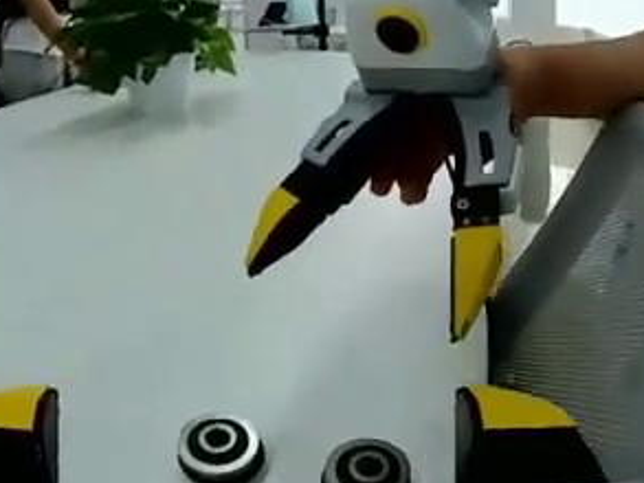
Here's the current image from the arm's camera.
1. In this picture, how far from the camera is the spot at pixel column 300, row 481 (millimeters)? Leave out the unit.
220
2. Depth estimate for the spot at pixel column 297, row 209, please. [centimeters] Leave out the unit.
25.1
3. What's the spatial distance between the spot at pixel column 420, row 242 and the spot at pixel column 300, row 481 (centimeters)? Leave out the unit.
27.9
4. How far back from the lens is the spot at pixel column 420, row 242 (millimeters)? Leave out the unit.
447
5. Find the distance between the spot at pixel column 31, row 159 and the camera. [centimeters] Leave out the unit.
64.8
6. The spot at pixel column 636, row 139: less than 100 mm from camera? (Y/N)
N.
